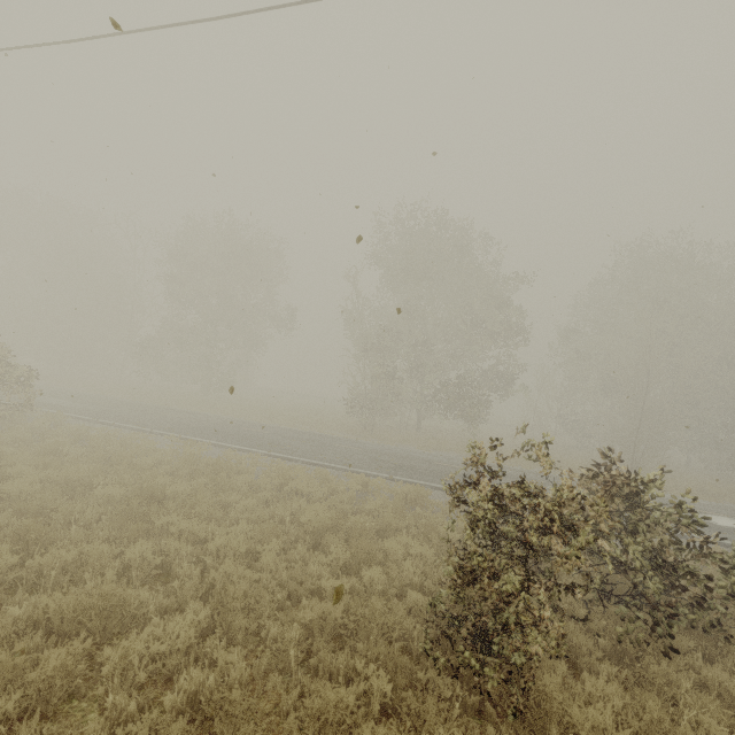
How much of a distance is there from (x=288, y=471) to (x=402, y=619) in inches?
259

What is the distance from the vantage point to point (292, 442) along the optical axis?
56.1ft

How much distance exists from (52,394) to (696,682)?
2841 centimetres

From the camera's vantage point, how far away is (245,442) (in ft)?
52.3

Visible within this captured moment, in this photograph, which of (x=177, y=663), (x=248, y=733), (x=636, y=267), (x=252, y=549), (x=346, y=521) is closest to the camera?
(x=248, y=733)

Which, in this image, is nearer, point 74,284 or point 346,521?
point 346,521

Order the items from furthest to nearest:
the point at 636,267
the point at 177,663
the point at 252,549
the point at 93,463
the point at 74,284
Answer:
the point at 74,284 > the point at 636,267 > the point at 93,463 > the point at 252,549 > the point at 177,663

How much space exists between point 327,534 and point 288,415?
19154mm

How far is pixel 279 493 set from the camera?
1041 cm

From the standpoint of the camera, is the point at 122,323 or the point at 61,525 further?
the point at 122,323

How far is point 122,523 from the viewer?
6883 millimetres

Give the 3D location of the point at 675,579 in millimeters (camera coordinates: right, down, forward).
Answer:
(4910, 3374, 5852)

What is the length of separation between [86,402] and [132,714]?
21.5 metres

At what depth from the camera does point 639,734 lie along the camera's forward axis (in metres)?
3.91

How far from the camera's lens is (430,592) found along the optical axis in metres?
6.64

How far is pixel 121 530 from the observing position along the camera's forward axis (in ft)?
22.7

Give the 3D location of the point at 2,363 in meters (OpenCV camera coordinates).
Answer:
(-14.05, -0.15, 14.16)

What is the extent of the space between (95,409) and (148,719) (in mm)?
19459

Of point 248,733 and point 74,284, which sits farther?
point 74,284

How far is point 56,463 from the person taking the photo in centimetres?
931

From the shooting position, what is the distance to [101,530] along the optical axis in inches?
277
